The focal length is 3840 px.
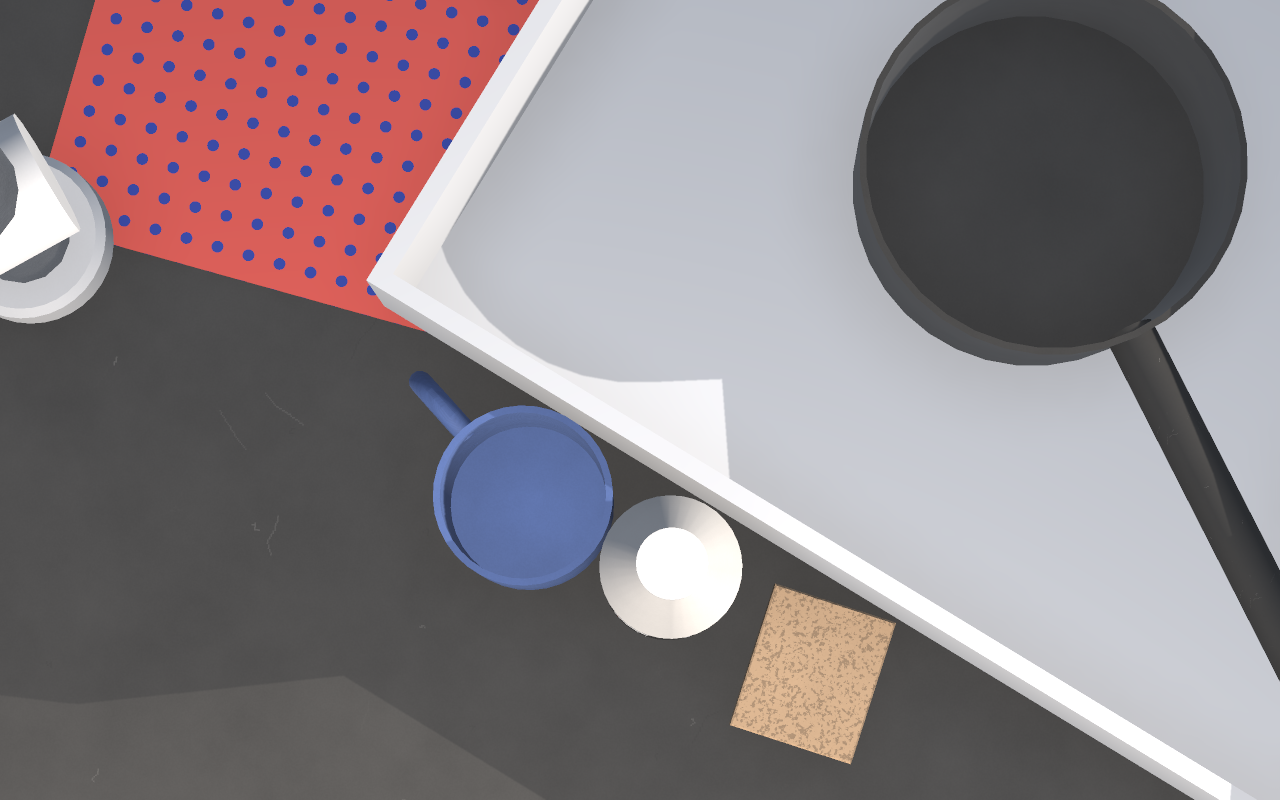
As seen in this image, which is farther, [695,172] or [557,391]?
[695,172]

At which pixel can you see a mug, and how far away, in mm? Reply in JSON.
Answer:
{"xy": [519, 491], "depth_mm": 1761}

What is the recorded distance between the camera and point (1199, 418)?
166.5 cm

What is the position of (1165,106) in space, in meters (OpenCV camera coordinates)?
(0.242, -0.135, 1.769)

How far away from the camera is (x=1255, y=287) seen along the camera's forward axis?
1.77m

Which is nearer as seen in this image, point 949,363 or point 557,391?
point 557,391

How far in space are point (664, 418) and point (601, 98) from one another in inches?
5.95

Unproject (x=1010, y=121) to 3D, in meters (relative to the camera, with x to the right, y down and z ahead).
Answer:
(0.171, -0.128, 1.769)

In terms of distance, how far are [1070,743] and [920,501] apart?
0.13 metres

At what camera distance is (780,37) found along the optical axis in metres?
1.77

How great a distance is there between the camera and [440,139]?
1775 mm

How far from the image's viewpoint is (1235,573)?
1647mm

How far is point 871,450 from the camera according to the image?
1.76 meters

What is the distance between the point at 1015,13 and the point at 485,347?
1.010 feet

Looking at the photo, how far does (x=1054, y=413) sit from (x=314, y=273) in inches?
13.66

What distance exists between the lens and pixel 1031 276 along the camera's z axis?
5.787 feet

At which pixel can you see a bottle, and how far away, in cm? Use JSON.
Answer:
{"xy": [670, 567], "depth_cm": 158.8}

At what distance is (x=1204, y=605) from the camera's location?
5.767ft

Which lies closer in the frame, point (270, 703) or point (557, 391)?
point (557, 391)
